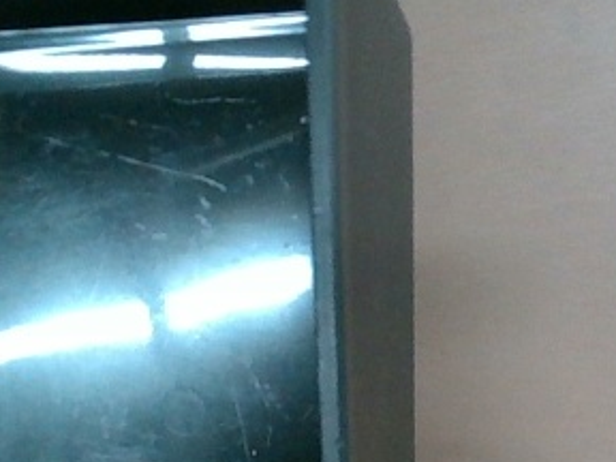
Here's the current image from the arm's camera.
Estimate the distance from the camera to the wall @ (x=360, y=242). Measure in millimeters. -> 127 mm.
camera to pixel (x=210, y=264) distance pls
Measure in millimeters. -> 221 mm.
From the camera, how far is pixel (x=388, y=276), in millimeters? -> 150 mm.
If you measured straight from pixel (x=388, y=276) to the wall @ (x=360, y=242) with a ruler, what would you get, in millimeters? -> 25 mm.
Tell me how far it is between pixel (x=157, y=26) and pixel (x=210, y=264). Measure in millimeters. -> 61 mm.
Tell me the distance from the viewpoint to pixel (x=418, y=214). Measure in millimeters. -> 264 mm.
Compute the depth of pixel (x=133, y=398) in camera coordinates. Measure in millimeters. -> 229 mm.
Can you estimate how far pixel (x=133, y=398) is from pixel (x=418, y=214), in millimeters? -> 103 mm.
